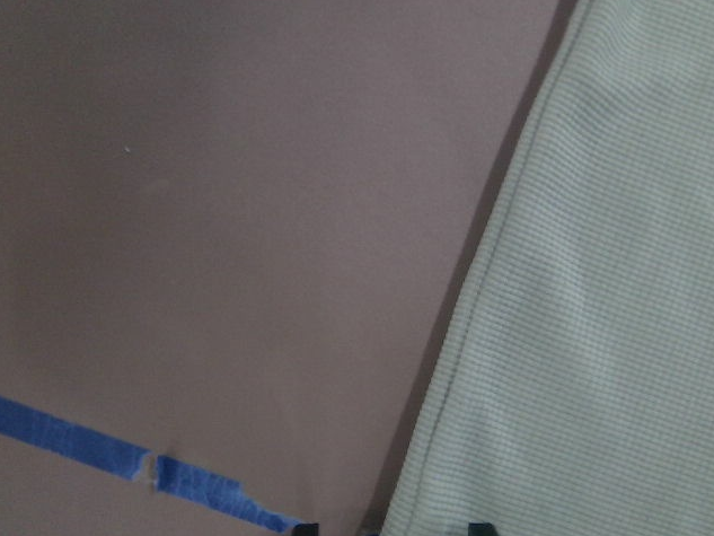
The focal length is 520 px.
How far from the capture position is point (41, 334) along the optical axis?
0.507 feet

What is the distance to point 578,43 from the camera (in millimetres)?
169

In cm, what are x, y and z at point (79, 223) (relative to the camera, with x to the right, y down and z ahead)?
(-8.2, -1.3, 15.6)

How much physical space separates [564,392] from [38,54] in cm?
19.1

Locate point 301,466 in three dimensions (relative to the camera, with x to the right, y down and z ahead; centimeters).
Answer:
(-1.7, 6.0, 15.9)

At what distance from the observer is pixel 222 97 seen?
0.160 meters

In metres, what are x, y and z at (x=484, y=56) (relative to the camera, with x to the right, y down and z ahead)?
(0.040, -0.067, 0.166)

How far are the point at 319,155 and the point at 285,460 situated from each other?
94mm

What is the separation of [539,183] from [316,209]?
0.071 meters

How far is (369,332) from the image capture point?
0.531ft

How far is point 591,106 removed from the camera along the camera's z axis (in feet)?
0.555

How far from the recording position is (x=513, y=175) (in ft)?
0.545

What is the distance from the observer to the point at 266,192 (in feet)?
0.525

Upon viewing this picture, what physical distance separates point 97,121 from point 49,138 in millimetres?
15

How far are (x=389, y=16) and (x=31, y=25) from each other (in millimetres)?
108

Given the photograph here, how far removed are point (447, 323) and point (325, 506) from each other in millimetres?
67

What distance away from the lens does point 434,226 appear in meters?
0.164

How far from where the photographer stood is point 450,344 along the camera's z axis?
0.163m
